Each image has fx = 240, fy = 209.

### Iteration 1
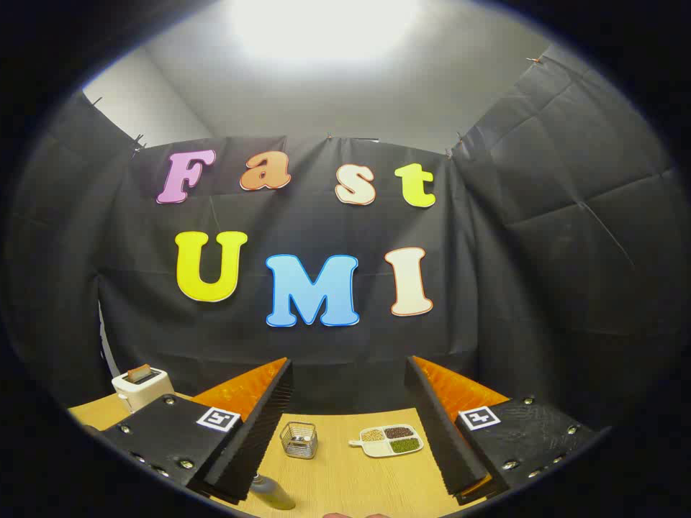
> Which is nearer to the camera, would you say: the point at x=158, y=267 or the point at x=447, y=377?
The point at x=447, y=377
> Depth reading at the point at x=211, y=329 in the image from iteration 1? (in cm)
~73.5cm
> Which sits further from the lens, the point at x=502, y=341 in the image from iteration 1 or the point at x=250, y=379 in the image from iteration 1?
The point at x=502, y=341 in the image from iteration 1

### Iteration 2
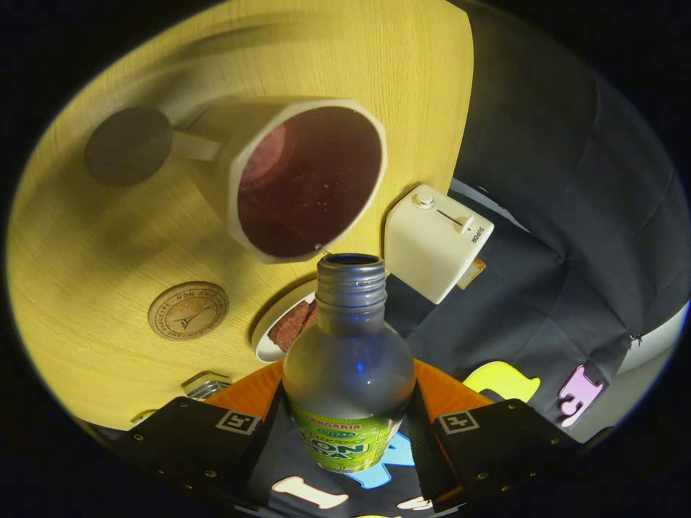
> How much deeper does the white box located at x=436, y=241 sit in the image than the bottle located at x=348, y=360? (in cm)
~26.5cm
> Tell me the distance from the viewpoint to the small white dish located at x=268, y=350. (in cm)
~35.5cm
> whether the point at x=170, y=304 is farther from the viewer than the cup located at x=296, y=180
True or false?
True
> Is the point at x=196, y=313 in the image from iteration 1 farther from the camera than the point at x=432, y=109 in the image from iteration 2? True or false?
True
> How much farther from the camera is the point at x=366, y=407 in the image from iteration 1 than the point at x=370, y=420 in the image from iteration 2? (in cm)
63.7cm
